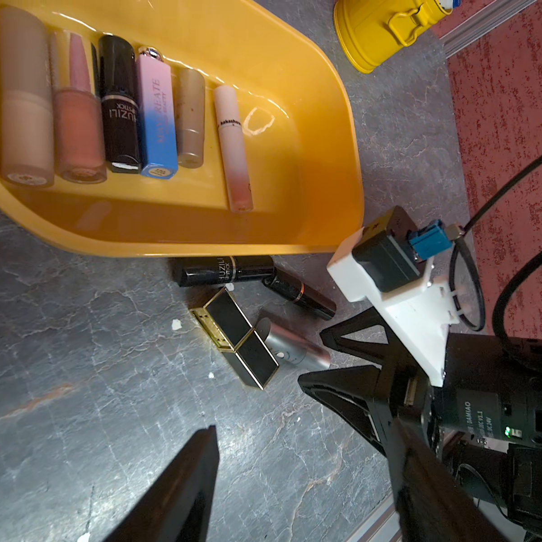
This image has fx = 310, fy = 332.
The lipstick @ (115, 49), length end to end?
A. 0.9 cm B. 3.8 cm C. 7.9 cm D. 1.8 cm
C.
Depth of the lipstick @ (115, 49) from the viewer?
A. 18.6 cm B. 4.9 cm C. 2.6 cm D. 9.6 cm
A.
